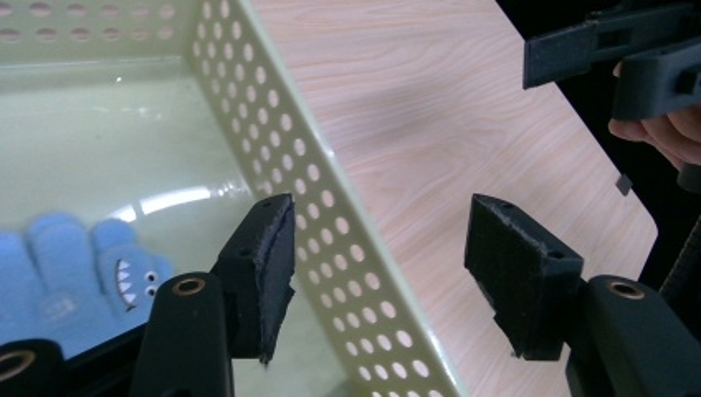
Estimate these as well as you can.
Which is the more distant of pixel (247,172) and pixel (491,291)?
pixel (247,172)
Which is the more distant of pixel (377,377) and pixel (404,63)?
pixel (404,63)
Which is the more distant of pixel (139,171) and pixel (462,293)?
pixel (462,293)
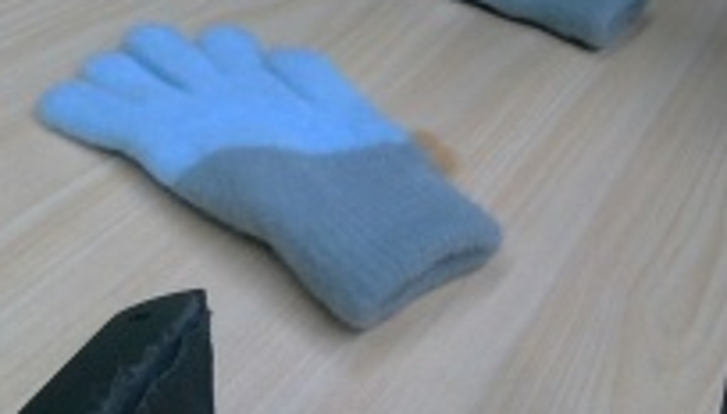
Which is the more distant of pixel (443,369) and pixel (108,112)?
pixel (108,112)
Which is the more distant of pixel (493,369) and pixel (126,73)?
pixel (126,73)
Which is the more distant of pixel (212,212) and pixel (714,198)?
pixel (714,198)
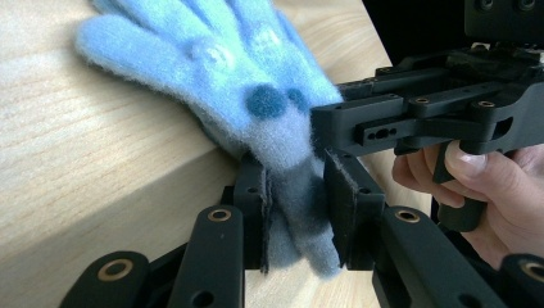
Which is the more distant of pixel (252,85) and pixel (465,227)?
pixel (465,227)
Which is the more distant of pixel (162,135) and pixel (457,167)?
pixel (457,167)
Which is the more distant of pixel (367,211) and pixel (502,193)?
pixel (502,193)
